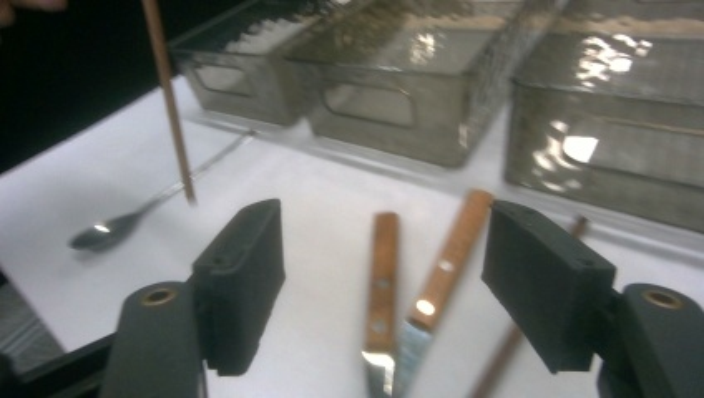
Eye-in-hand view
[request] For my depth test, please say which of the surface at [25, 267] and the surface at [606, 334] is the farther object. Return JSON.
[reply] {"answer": "surface at [25, 267]"}
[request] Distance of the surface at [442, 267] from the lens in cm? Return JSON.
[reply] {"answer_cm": 20.0}
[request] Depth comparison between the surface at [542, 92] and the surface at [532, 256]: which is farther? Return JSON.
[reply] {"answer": "surface at [542, 92]"}
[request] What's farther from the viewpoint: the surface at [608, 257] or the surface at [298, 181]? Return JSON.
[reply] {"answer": "surface at [298, 181]"}
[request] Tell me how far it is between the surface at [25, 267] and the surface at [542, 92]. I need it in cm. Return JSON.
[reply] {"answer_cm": 39.0}
